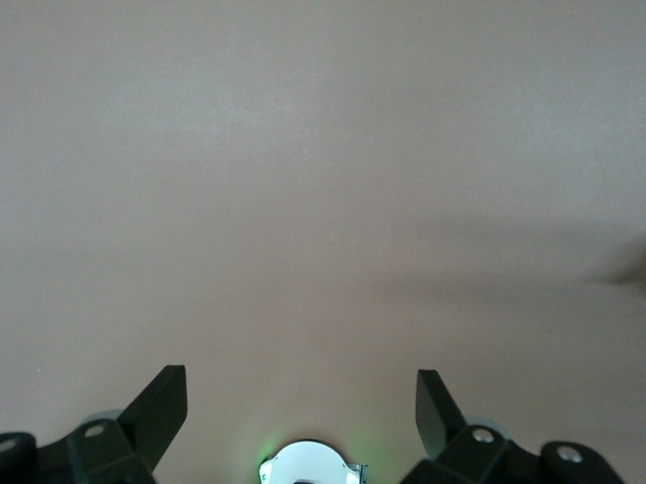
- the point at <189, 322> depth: 68 centimetres.
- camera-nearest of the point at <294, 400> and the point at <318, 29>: The point at <318, 29>.
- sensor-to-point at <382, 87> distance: 57 centimetres.
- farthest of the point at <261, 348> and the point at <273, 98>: The point at <261, 348>.
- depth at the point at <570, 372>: 64 centimetres.
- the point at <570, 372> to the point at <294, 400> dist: 47 centimetres.
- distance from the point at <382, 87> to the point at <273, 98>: 16 centimetres.
